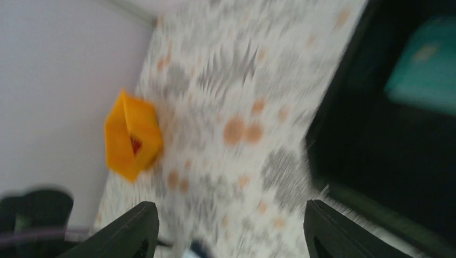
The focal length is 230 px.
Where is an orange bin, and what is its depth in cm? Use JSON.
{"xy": [127, 143], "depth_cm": 56.7}
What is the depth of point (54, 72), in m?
0.60
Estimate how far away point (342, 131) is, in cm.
19.3
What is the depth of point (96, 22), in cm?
63.5
